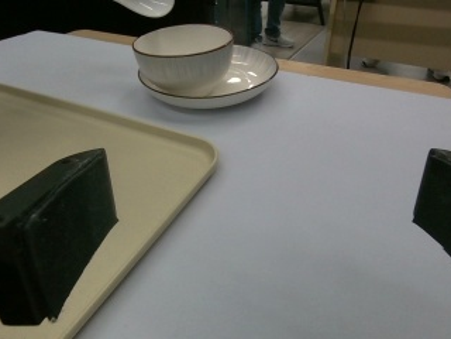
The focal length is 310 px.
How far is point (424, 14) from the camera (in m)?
1.22
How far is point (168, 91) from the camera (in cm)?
35.1
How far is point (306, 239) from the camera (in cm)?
22.2
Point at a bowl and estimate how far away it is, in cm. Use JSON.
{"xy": [172, 45], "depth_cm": 38.9}
